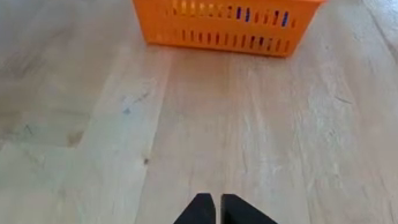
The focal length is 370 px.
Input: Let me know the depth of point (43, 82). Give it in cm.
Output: around 29.1cm
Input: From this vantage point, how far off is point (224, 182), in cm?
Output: around 22.5cm
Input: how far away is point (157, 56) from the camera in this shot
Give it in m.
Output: around 0.328m
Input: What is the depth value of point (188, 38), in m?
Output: around 0.326m
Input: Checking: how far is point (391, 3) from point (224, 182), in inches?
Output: around 13.0in
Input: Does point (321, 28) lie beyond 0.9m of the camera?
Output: no
